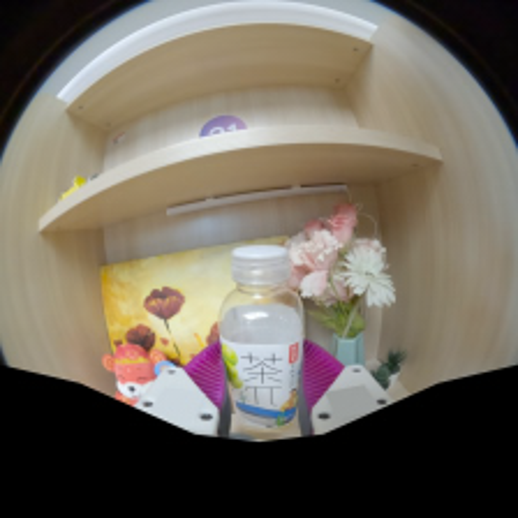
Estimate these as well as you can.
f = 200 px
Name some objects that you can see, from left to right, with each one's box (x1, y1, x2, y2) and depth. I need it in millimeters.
1. yellow flower painting: [102, 236, 287, 365], 402 mm
2. red tiger plush toy: [102, 342, 166, 405], 307 mm
3. purple round sign: [199, 116, 247, 136], 413 mm
4. pink and white flowers: [287, 204, 395, 335], 271 mm
5. light green vase: [333, 333, 365, 365], 315 mm
6. small green potted plant: [370, 352, 407, 388], 309 mm

